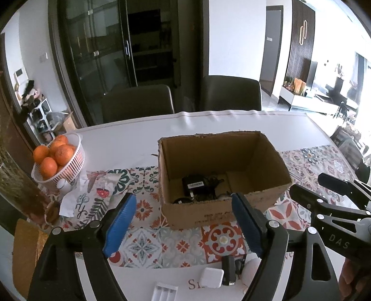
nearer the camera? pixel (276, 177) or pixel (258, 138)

The nearer one is pixel (276, 177).

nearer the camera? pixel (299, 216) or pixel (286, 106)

The nearer one is pixel (299, 216).

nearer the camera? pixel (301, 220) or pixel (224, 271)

The nearer one is pixel (224, 271).

